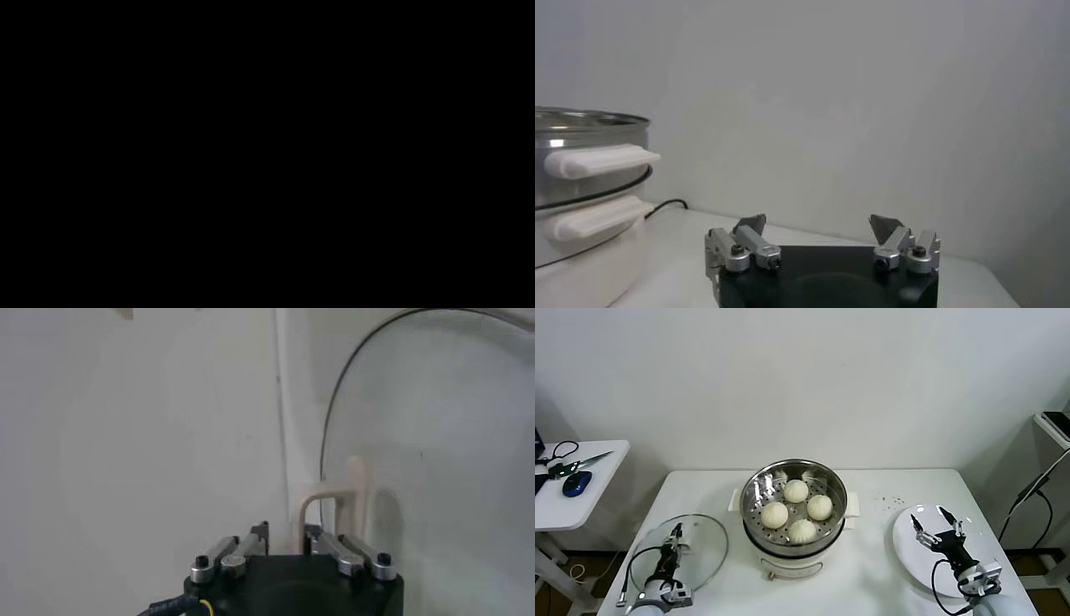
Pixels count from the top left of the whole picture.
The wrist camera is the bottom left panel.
**Tell me how far into the scene the spot at pixel column 41, row 551 sits, measured from the camera.**
It's about 19.8 inches away.

**The spot at pixel column 456, row 346 is how far from the camera?**
5.4 inches or so.

**Which sits in front relative to the camera, the spot at pixel column 453, row 492 or the spot at pixel column 134, row 586?**
The spot at pixel column 453, row 492 is closer.

